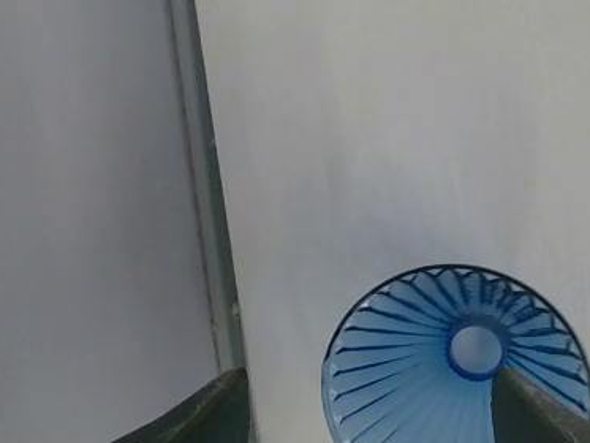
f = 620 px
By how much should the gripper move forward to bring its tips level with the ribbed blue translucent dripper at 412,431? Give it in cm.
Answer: Approx. 2.8 centimeters.
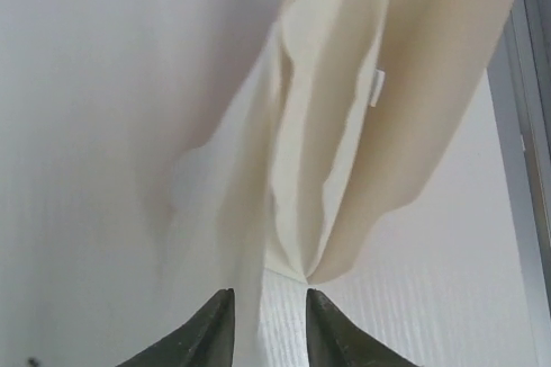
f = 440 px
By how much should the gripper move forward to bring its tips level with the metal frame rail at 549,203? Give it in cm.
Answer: Approx. 11.8 centimeters.
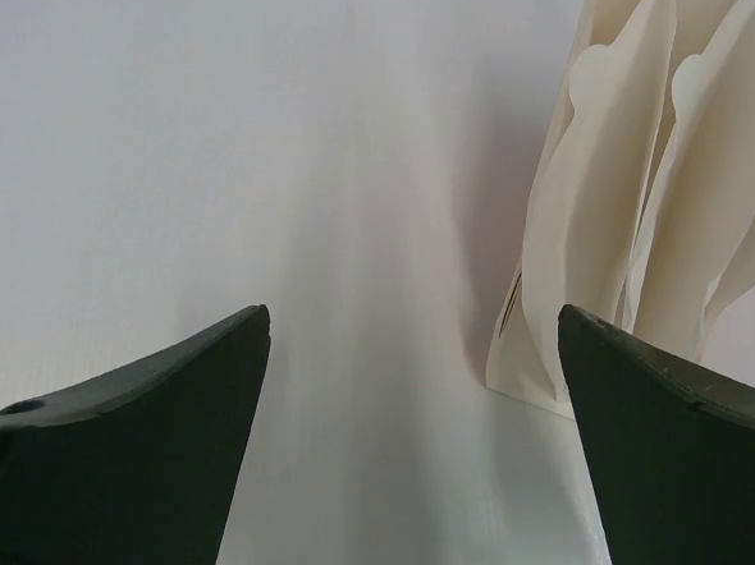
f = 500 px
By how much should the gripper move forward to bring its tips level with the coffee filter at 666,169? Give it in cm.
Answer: Approx. 2.3 centimeters.
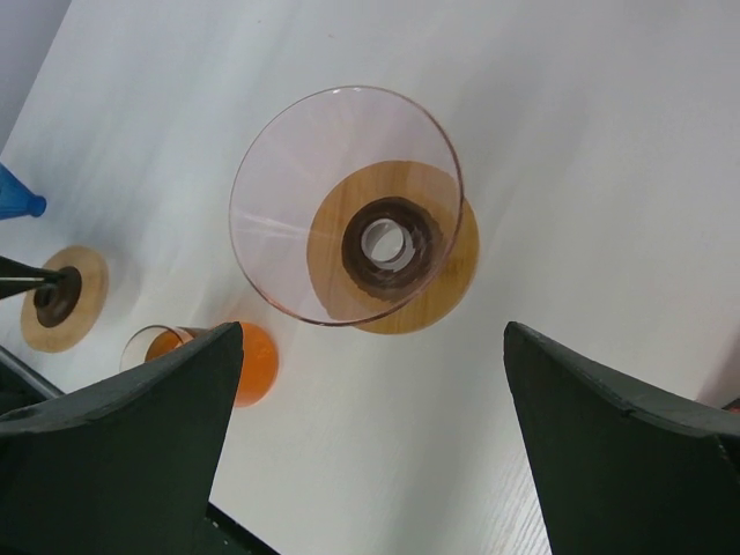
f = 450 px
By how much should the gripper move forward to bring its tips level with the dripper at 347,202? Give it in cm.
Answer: Approx. 16.3 centimeters.
